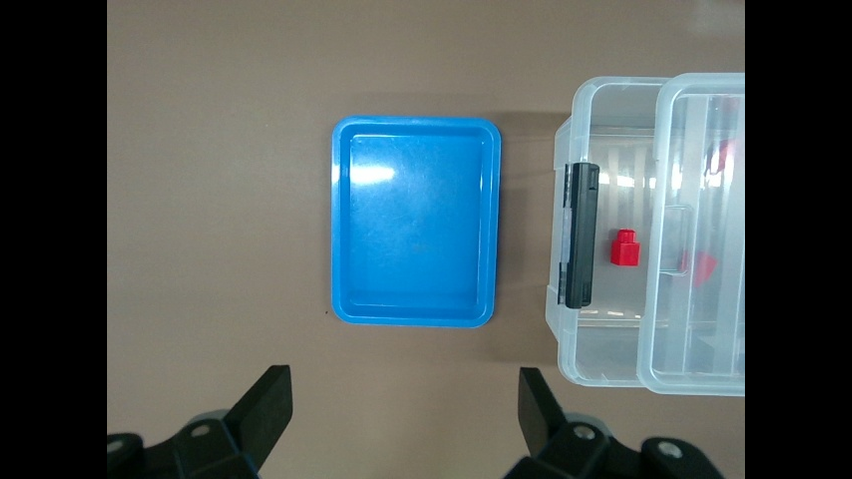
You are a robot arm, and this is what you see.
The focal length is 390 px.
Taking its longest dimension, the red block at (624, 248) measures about 6 centimeters.
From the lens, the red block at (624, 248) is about 60 centimeters away.
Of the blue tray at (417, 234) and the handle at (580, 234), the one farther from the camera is the blue tray.
